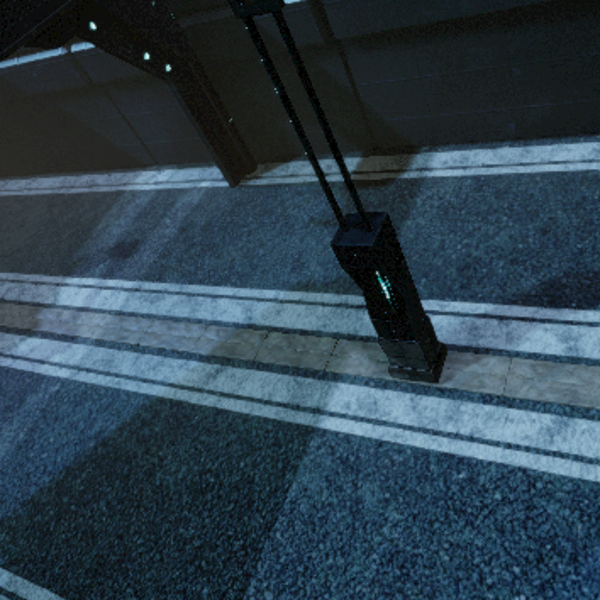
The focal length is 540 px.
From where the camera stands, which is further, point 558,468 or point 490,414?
point 490,414

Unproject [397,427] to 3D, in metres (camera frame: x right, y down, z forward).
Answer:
(1.23, 1.58, 6.55)

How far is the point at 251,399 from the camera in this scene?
7.85 m

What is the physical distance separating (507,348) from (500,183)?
10.9ft

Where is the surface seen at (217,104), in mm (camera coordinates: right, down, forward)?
(-1526, -3819, 11032)

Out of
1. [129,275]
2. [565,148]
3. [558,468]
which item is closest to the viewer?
[558,468]

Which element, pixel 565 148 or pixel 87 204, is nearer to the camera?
pixel 565 148

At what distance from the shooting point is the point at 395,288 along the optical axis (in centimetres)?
594

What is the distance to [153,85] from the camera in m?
12.0

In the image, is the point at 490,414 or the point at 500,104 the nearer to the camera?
the point at 490,414

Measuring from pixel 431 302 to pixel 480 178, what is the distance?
2742 millimetres

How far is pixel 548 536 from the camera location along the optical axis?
504 cm

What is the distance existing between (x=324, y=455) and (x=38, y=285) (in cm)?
851

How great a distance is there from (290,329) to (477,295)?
2.89 m

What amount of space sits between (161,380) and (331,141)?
18.4 ft

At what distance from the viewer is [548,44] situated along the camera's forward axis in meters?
7.76

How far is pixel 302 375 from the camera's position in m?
7.78

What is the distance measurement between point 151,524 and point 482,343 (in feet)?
15.9

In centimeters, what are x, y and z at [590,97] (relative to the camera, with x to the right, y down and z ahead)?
(456, -316, 805)

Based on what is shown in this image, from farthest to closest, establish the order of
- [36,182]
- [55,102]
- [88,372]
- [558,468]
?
1. [36,182]
2. [55,102]
3. [88,372]
4. [558,468]

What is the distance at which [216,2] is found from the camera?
9.51 meters

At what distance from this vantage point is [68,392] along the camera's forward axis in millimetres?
9643

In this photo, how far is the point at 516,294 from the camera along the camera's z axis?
7.10 m
